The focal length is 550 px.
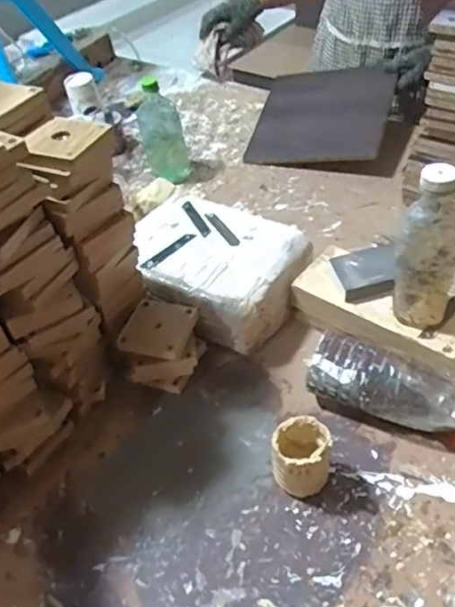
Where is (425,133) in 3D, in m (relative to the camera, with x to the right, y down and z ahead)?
(0.330, -0.283, 0.909)

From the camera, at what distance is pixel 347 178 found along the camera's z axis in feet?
3.589

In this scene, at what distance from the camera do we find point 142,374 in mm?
744

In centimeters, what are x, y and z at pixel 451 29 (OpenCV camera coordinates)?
(33.3, -40.6, 81.0)

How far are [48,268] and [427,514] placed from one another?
501 millimetres

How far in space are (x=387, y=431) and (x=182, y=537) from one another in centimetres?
28.1

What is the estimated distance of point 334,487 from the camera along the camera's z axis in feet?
2.103

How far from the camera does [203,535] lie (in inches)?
23.99

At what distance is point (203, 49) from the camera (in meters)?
1.339

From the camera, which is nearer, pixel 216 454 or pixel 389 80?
pixel 216 454

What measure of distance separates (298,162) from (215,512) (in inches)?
28.46

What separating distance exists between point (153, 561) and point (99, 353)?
0.288m

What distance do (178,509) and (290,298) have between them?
0.336 m

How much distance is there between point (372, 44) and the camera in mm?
1180

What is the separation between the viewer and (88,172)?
59.3 cm

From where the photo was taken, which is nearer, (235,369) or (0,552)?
(0,552)

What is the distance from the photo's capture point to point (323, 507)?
62.5 centimetres

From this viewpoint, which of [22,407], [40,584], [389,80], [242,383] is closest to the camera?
[40,584]

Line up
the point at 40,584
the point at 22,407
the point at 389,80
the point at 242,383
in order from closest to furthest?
the point at 40,584 < the point at 22,407 < the point at 242,383 < the point at 389,80

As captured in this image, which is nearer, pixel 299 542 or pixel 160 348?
pixel 299 542

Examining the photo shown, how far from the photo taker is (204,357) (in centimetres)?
79.4

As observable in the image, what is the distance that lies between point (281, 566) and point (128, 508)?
0.188m

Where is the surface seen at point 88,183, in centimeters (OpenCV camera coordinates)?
(-14.8, -12.8, 60.1)
